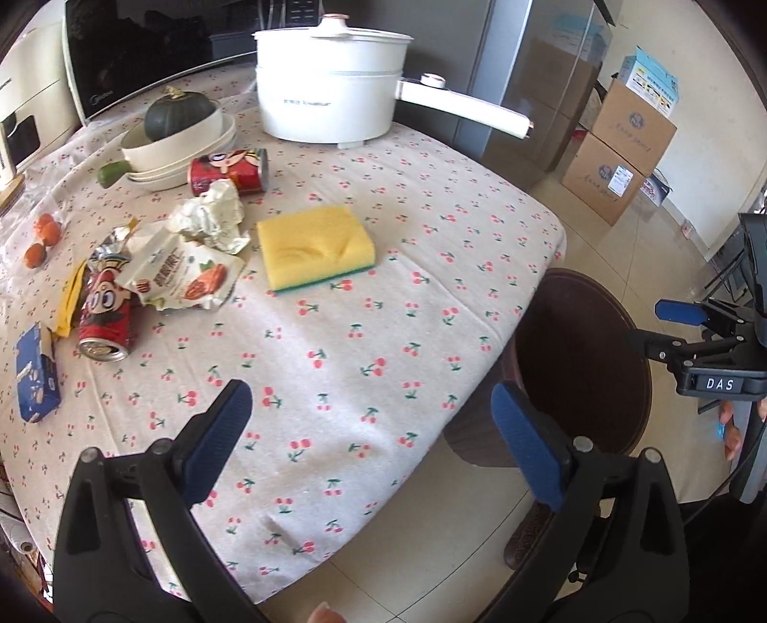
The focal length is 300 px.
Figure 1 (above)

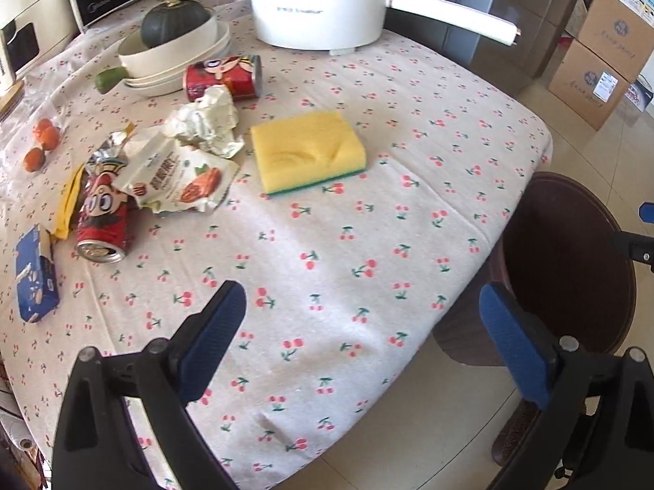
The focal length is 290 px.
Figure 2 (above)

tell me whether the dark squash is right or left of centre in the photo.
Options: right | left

left

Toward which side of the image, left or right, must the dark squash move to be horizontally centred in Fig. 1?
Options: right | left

right

